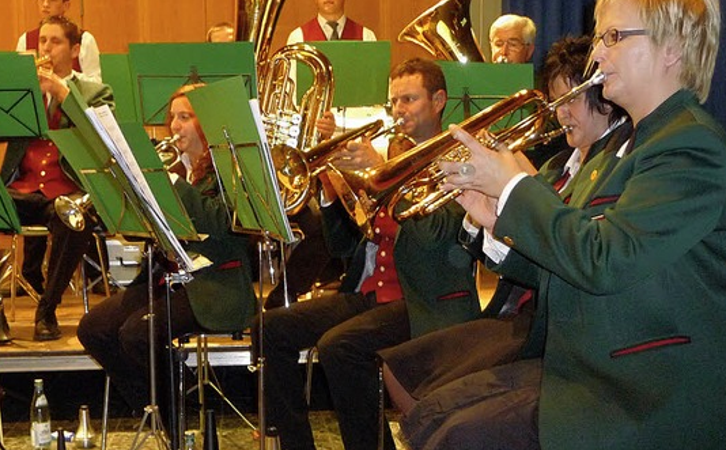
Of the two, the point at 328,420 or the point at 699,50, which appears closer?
the point at 699,50

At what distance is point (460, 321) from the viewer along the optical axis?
3775 mm

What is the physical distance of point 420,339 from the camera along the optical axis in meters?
3.12

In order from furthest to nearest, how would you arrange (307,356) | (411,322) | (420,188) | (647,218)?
(307,356)
(411,322)
(420,188)
(647,218)

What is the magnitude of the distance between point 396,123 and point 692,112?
1.83m

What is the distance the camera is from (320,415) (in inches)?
202

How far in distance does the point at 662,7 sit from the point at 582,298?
2.01 feet

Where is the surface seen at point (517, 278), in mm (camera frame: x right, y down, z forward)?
(376, 129, 2679)

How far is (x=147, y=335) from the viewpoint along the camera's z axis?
14.3 ft

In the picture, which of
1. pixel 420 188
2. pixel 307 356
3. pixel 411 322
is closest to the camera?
pixel 420 188

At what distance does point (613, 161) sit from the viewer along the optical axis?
95.8 inches

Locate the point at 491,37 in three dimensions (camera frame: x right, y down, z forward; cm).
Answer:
(69, -101, 596)

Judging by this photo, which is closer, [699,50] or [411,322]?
[699,50]

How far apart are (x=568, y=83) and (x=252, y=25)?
2.16 meters

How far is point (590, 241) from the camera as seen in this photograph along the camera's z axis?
2.13 metres

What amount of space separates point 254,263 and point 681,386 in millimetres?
3195

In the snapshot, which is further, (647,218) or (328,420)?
(328,420)

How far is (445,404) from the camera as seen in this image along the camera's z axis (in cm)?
246

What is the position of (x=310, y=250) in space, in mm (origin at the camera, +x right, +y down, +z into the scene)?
(-243, 120, 5119)

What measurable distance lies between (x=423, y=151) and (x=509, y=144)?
0.23 m

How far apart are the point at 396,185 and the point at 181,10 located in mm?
5188

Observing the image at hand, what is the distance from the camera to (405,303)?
13.0ft

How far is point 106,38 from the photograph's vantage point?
25.9 ft
